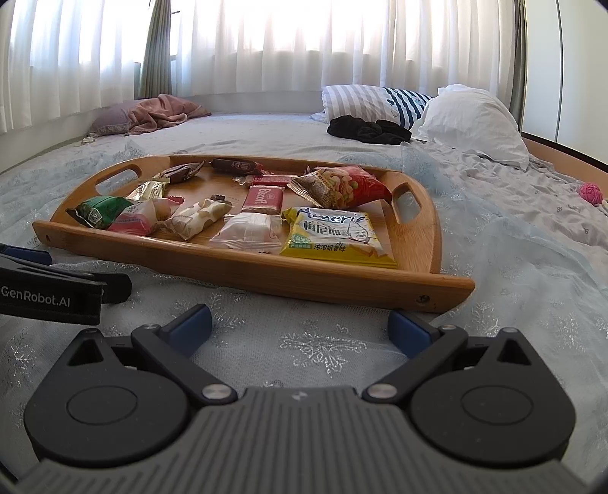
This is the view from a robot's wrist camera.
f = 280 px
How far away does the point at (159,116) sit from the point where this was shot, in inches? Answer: 39.8
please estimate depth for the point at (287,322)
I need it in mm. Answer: 146
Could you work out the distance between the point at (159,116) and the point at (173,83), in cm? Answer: 70.4
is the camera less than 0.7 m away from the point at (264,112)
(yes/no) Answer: no
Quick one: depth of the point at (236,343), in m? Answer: 0.128
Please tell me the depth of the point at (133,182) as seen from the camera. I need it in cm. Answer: 30.9
